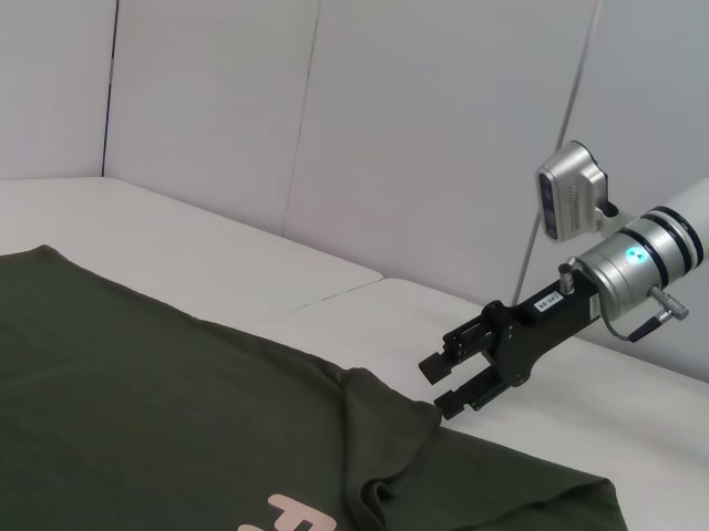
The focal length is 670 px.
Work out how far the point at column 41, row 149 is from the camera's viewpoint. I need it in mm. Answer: About 1067 mm
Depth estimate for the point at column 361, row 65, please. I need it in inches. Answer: About 36.6 in
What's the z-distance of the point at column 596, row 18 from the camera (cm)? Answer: About 78.5 cm
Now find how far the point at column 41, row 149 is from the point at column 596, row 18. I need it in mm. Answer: About 822 mm
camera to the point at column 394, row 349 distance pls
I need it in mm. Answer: About 703 mm
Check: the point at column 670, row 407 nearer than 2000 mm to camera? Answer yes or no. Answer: Yes
